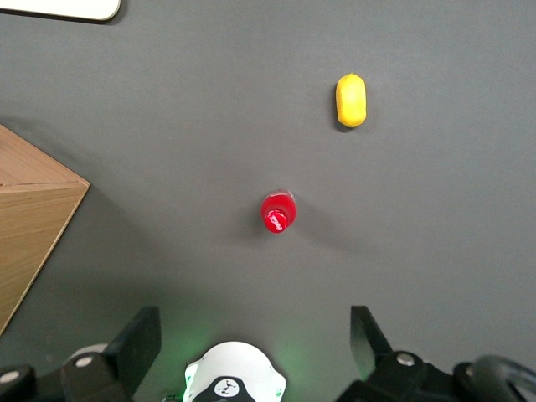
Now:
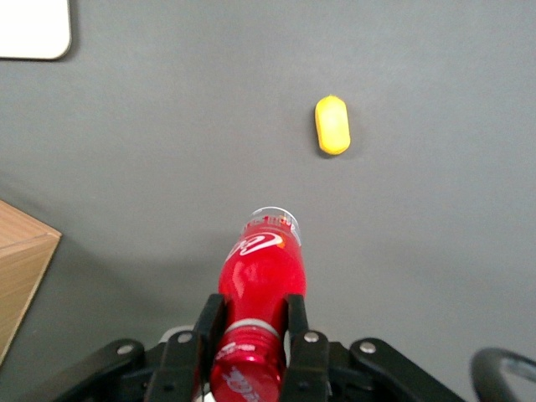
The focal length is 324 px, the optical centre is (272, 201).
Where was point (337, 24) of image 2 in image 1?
[361, 12]
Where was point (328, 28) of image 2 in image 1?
[353, 15]
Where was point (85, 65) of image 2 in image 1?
[130, 29]
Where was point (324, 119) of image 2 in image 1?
[345, 93]
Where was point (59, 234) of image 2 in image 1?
[88, 183]
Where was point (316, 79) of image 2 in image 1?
[338, 60]
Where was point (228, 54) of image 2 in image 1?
[261, 30]
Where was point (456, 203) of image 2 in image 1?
[456, 183]
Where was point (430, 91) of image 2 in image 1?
[440, 79]
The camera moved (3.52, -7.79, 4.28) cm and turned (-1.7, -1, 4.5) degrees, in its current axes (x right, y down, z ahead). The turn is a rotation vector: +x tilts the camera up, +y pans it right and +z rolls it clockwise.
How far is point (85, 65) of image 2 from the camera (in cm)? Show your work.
Match in image 1: (130, 29)
Lens distortion: small
Without the rotation = (130, 29) rotated by (1.7, 1, -4.5) degrees = (121, 30)
Disparity in x = 121 − 85 = 36 px
Pixels from centre = 121 − 272 = -151 px
Depth = (focal length × move right − pixels from centre × move ahead) / disparity = (324 × 3.52 − (-151) × 4.28) / 36 = (1140.48 − (-646.28)) / 36 = 1786.76 / 36 = 49.6 cm
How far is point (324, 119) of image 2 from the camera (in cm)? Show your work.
Match in image 1: (345, 93)
Lens distortion: small
Without the rotation = (345, 93) rotated by (1.7, 1, -4.5) degrees = (343, 76)
Disparity in y = 76 − 119 = -43 px
Pixels from centre = 76 − 201 = -125 px
Depth = (focal length × move down − pixels from centre × move ahead) / disparity = (324 × (-7.79) − (-125) × 4.28) / (-43) = (-2523.96 − (-535)) / (-43) = -1988.96 / (-43) = 46.3 cm
